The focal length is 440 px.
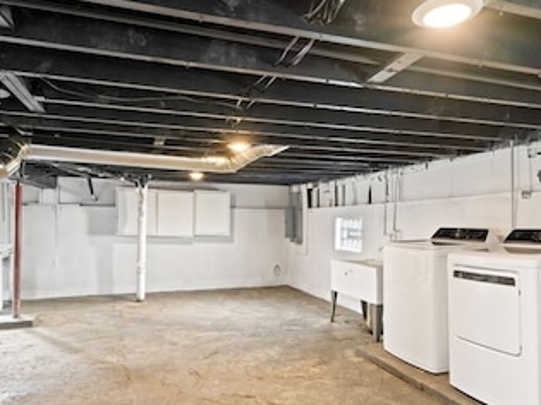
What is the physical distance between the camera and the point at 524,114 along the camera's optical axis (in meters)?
2.97

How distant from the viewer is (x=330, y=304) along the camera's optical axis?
6.57 meters

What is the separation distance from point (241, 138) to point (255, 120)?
0.75m

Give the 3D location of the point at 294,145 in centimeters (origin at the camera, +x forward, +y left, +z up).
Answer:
(393, -23, 50)

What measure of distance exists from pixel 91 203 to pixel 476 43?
6967 millimetres

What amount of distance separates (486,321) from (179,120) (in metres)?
2.50

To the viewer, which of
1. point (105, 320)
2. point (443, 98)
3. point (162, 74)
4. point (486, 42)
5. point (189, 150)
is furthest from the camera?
point (105, 320)

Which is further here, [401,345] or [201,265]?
[201,265]

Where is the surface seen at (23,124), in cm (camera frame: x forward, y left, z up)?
(323, 172, 54)

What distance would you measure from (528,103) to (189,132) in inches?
97.0

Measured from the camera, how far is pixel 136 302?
681 cm

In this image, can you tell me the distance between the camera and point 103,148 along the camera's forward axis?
449 centimetres

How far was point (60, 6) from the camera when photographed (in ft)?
5.13

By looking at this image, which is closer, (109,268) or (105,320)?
(105,320)

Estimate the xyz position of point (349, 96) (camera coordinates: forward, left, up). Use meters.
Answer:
(2.60, -0.47, 0.61)

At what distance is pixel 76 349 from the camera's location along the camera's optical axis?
14.6 feet

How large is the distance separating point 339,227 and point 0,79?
16.7 feet

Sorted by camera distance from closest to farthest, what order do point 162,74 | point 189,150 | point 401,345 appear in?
point 162,74 < point 401,345 < point 189,150

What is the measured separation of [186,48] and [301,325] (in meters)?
4.09

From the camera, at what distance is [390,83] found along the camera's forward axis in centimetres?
219

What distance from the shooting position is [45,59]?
2.07 metres

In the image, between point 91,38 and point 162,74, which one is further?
point 162,74

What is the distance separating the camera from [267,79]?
7.76ft
